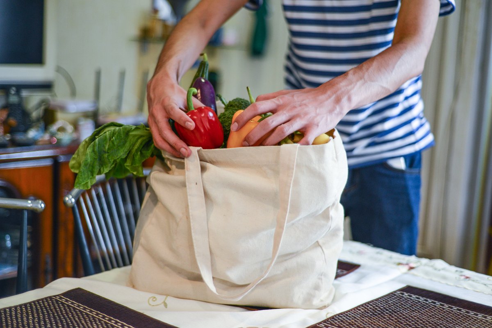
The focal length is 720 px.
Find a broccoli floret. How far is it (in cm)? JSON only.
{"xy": [231, 113], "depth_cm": 135.7}
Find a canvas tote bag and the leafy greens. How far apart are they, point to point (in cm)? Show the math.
Canvas tote bag: pixel (244, 225), depth ~ 122.4 cm
Leafy greens: pixel (112, 152), depth ~ 138.1 cm
Gap across the image ~ 28.3 cm
Depth gap = 138.1 - 122.4 = 15.7 cm
Total distance = sqrt(gap across the image**2 + depth gap**2) = sqrt(28.3**2 + 15.7**2) = 32.4 cm
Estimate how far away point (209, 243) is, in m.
1.254
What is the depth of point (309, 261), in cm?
128.0
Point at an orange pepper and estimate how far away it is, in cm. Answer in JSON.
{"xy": [244, 132], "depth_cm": 127.5}
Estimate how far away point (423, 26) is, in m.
1.554
